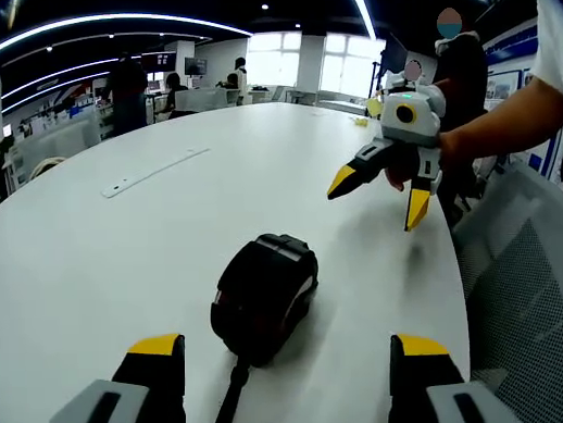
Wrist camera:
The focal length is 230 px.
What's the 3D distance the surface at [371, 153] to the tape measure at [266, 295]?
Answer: 226 millimetres
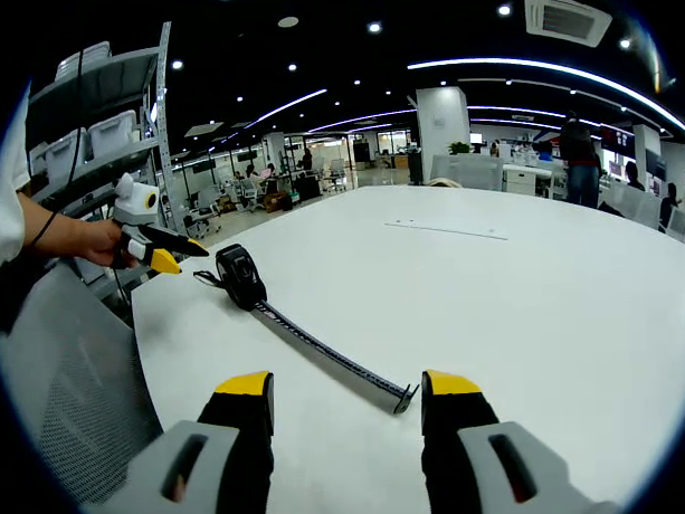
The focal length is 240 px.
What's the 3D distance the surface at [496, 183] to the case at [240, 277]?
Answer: 1160 millimetres
